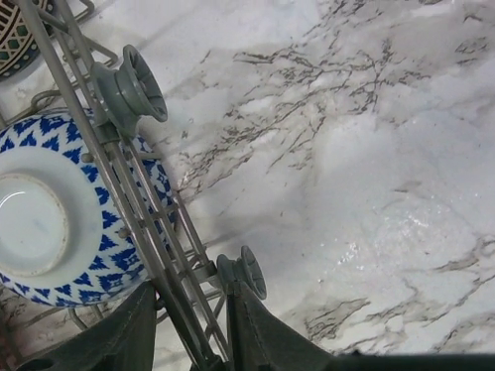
**Question:** Where does the blue-patterned bowl at (46, 227) sit laterally compared with the fingertips?
a: 6.9 cm to the right
b: 6.9 cm to the left
**Answer:** b

**Question:** How far into the scene is the blue-patterned bowl at (46, 227), counting from the camera?
a: 7.9 cm
b: 11.8 cm
c: 25.9 cm
d: 17.4 cm
**Answer:** d

